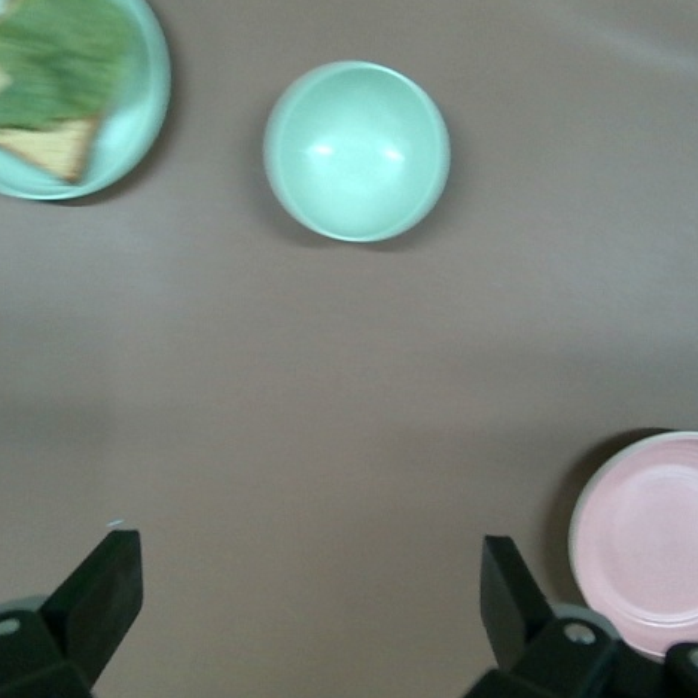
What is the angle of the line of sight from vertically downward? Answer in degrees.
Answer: 6
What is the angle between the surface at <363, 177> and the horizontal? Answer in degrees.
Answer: 4
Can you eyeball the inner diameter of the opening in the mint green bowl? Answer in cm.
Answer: 12.7
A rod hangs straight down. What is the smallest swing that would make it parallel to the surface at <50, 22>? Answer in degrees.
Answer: 83
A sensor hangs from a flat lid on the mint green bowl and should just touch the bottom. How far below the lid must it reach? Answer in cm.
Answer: 4.1
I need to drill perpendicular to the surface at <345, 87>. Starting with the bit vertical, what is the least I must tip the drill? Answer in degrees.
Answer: 47
